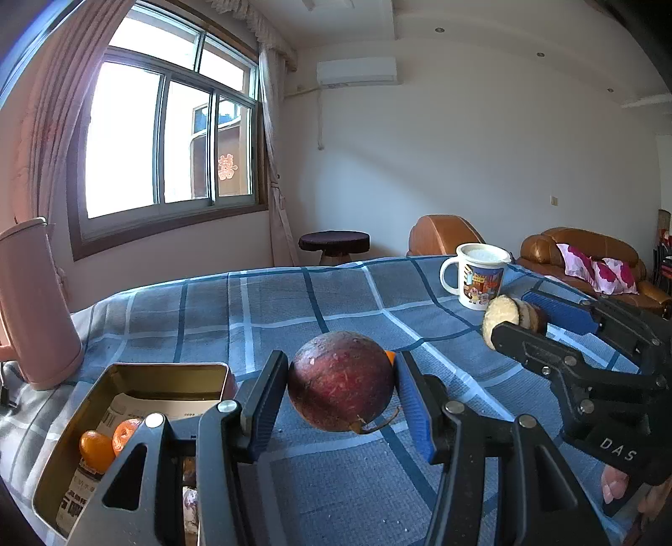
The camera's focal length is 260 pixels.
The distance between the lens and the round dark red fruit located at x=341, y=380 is ten centimetres.
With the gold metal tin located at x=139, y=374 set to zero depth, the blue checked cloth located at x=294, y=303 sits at nineteen centimetres.
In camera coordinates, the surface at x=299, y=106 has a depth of two hundred twenty centimetres.
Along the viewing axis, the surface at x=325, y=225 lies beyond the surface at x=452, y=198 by thirty-eight centimetres.
